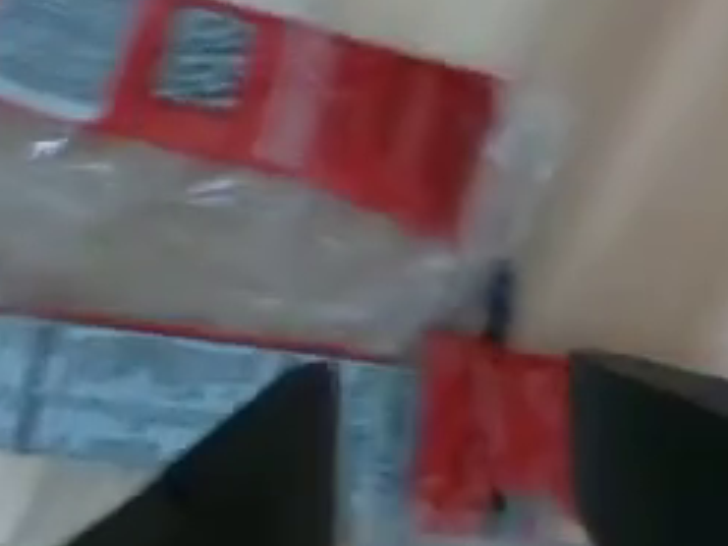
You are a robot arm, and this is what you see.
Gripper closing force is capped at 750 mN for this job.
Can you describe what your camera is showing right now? The view is blurry and shows shiny plastic packaging with red and bluish-grey printed areas, including a clear section, lying on a pale beige surface. Two dark gripper fingers reach in from the bottom, with a red patch between them.
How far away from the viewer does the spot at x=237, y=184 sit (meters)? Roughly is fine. 0.22 m
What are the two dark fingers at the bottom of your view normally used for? Gripping and picking up objects
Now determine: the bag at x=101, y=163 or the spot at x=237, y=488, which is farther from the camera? The bag at x=101, y=163
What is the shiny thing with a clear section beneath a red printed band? A plastic bag or package
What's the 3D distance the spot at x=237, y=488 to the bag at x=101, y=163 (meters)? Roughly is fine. 0.16 m
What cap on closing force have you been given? My closing force is capped at 750 mN.
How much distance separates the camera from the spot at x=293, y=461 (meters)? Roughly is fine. 0.08 m
